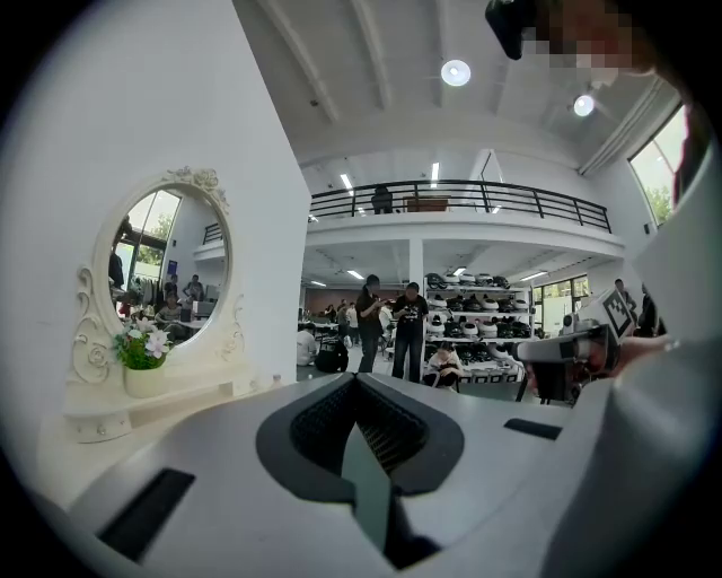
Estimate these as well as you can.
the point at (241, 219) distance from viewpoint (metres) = 0.66
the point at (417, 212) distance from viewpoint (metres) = 2.76
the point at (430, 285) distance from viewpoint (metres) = 2.62
